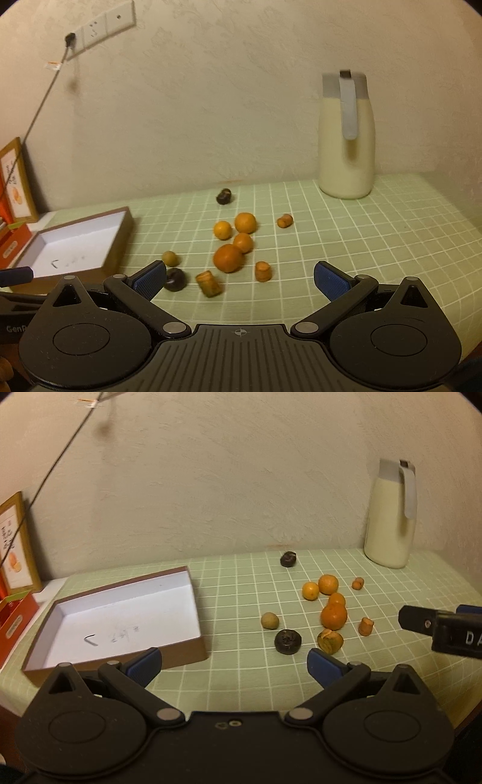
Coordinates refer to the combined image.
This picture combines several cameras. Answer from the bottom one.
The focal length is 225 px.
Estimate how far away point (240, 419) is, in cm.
39.4
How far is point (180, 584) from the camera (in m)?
0.454
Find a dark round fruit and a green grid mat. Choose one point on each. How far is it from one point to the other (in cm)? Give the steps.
Dark round fruit: pixel (287, 641), depth ≈ 29.4 cm
Green grid mat: pixel (241, 678), depth ≈ 27.6 cm
Offset across the image ≈ 7.7 cm
Depth offset = 29.4 - 27.6 = 1.8 cm
Straight-line distance = √(offset across the image² + depth offset²) = √(7.7² + 1.8²) = 7.9 cm
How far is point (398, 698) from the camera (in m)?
0.058
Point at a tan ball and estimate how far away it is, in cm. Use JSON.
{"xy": [269, 621], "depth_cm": 33.5}
